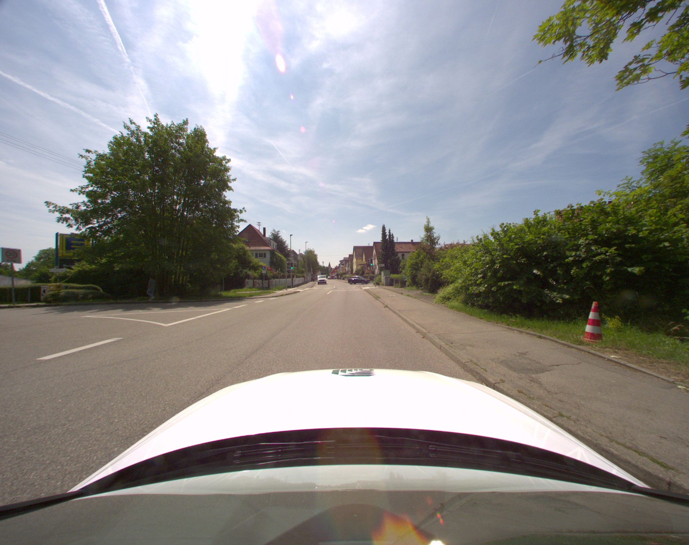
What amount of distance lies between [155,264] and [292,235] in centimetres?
2225

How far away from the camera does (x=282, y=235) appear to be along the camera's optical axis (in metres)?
67.7

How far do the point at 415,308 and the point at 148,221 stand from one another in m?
19.3

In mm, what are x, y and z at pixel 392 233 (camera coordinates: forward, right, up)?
(58548, 9822, 8318)

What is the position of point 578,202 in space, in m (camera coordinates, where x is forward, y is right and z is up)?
(7.60, 6.74, 1.99)

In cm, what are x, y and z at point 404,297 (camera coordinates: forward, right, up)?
(1504, 322, -154)

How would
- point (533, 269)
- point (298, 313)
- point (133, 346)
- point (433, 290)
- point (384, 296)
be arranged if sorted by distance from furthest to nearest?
point (384, 296)
point (433, 290)
point (298, 313)
point (533, 269)
point (133, 346)

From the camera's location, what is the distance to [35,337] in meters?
6.98

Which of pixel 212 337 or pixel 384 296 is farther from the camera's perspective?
pixel 384 296

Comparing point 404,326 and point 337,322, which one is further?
point 337,322

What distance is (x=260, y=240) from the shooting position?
5234 cm

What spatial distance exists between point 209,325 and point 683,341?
11.2 m

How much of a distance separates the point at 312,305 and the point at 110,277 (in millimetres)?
23125

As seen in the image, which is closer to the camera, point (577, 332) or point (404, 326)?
point (577, 332)

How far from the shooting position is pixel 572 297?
22.1 feet

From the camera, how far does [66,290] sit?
1819 cm

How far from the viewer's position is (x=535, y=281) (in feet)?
24.8

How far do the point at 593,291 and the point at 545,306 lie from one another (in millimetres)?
1086

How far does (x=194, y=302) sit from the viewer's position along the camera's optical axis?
16.9 metres

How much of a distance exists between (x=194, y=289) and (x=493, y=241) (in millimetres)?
22977

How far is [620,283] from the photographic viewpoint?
20.6ft

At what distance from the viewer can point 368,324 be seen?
25.7 feet

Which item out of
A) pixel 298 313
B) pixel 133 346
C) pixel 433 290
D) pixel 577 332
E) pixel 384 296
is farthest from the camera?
pixel 384 296
